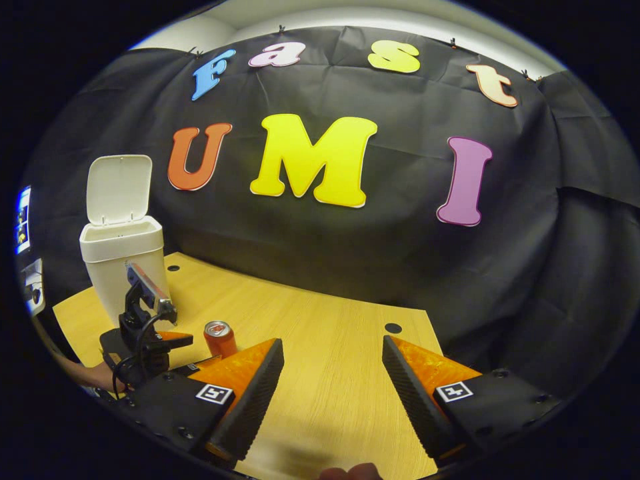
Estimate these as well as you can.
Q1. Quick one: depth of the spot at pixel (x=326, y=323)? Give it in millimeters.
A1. Approximately 550 mm

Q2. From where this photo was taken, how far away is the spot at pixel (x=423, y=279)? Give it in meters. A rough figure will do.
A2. Approximately 0.60 m

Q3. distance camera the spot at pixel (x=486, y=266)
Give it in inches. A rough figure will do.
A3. Approximately 21 in

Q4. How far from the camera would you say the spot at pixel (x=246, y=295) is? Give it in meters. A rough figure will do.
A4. Approximately 0.62 m

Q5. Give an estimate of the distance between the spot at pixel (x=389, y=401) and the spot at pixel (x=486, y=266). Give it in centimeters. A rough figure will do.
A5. Approximately 54 cm

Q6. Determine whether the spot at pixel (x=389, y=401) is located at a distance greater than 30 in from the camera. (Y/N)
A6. N

